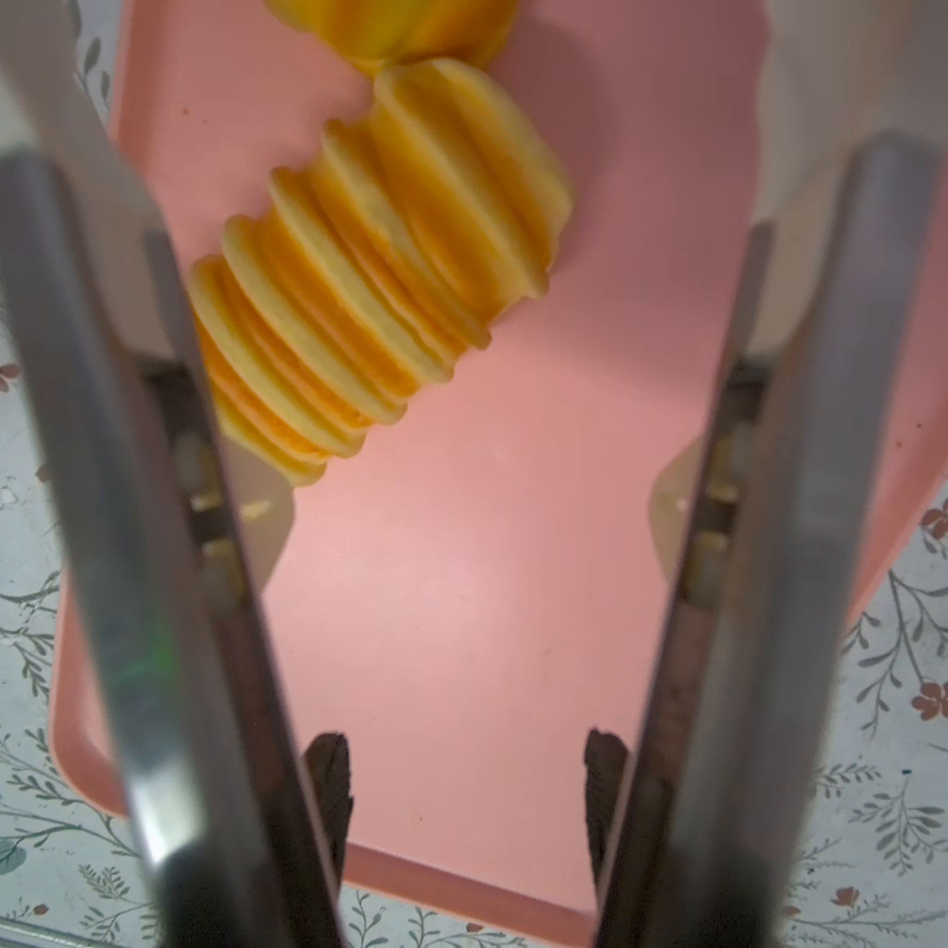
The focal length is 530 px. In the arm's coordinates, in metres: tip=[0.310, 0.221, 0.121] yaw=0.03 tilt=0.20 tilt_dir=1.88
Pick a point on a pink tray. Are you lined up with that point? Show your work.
Pink tray: at (465, 597)
Spot straight below the gripper: (478, 531)
Offset right in the image ≈ -0.005 m
Offset up in the image ≈ -0.026 m
Image right, in the arm's axes = (cos(yaw), sin(yaw)) = (cos(0.03), sin(0.03)) = (1.000, 0.030)
Image up, in the arm's axes = (-sin(yaw), cos(yaw)) = (-0.030, 1.000)
Move = offset right * image right + offset up * image up = -0.005 * (1.000, 0.030) + (-0.026) * (-0.030, 1.000) = (-0.004, -0.026) m
New position = tip + move = (0.310, 0.221) + (-0.004, -0.026) = (0.306, 0.195) m
Distance to move = sqrt((-0.004)^2 + (-0.026)^2) = 0.026 m
Lined up (within 0.02 m)? 0.026 >= 0.02, so no
